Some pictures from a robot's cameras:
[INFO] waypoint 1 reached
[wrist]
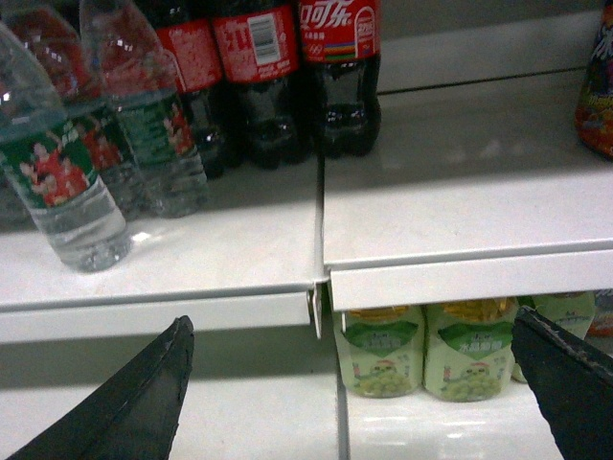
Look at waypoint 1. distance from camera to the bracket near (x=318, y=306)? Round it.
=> Close to 12 inches.
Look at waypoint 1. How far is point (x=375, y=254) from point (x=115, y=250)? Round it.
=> Best guess: 9 inches.
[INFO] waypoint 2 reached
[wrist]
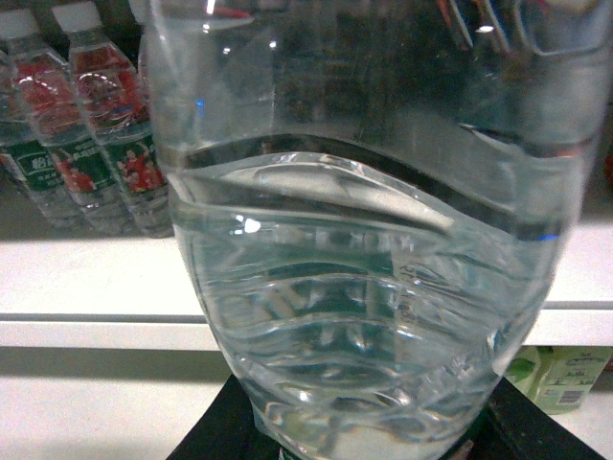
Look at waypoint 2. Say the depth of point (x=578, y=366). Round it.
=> It's 15 inches away.
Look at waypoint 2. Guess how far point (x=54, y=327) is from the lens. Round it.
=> That's 14 inches.
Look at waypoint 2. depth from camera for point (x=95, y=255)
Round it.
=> Depth: 16 inches.
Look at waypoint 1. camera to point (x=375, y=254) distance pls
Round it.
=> Point (x=375, y=254) sits about 12 inches away.
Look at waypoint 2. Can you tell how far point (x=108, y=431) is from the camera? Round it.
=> It's about 21 inches away.
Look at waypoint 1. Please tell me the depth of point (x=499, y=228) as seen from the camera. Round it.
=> Estimated at 12 inches.
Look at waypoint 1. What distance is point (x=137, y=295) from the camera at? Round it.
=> Depth: 12 inches.
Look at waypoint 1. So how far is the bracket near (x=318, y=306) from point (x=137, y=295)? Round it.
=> roughly 6 inches
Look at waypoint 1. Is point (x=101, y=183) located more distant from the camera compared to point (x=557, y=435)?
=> Yes
